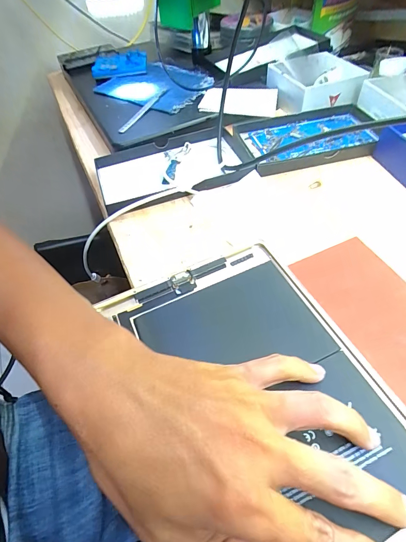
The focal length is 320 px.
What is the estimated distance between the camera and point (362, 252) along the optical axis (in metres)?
0.278

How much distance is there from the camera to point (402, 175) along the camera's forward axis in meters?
0.333

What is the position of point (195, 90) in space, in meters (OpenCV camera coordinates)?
(-0.011, -0.259, 0.453)

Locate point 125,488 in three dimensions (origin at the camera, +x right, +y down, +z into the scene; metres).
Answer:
(-0.034, 0.095, 0.138)

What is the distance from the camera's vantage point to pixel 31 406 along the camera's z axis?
1.288 feet

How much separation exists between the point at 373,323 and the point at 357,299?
22mm

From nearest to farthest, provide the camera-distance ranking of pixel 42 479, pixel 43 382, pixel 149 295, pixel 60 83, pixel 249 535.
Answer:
pixel 249 535, pixel 43 382, pixel 149 295, pixel 42 479, pixel 60 83

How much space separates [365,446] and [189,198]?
26.9 centimetres

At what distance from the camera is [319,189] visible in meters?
0.349

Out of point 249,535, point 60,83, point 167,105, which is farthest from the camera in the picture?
point 60,83

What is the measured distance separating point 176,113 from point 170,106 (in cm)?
1.3

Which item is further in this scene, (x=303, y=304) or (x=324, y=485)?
(x=303, y=304)

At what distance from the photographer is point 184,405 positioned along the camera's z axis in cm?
15.0

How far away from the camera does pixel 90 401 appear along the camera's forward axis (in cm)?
15.1

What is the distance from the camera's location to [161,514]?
13.4 cm

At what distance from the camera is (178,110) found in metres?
0.439

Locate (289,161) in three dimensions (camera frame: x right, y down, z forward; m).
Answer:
(0.097, -0.123, 0.354)

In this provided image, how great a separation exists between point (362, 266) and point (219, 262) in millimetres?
120

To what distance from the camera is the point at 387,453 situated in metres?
0.182

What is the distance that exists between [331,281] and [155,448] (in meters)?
0.185

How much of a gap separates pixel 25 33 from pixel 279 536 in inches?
36.67

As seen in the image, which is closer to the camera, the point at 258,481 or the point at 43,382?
the point at 258,481

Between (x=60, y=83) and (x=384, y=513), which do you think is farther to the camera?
(x=60, y=83)
